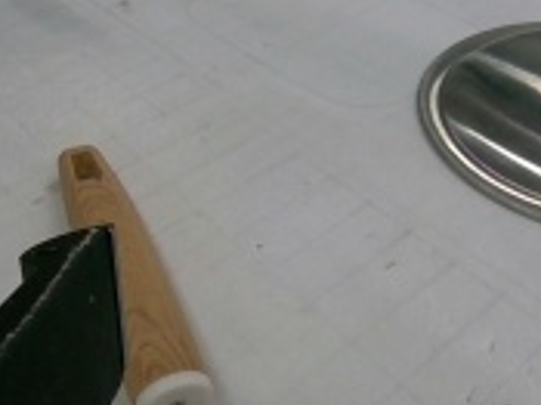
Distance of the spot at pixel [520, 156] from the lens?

25.3 centimetres.

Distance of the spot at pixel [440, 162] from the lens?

26.0 centimetres.

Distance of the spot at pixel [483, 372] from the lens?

19.1 centimetres.

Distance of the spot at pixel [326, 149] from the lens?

27.0 centimetres.

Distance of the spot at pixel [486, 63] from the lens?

30.2 centimetres.

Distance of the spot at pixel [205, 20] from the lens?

35.2 centimetres.

